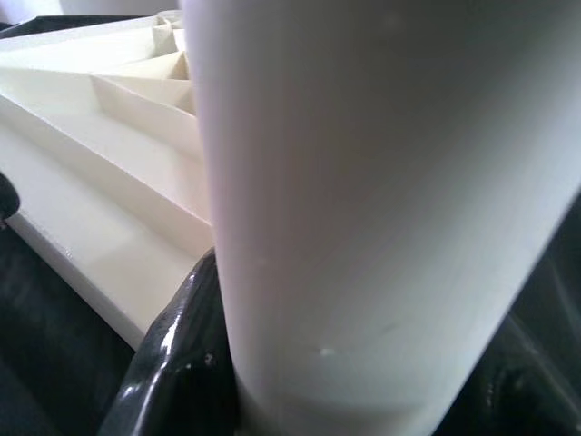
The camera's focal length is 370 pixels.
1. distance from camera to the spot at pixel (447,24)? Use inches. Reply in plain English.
Looks like 1.5 in.
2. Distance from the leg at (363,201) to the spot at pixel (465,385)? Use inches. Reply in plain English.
Around 1.4 in.
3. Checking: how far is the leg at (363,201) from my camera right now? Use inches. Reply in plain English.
2.0 in.
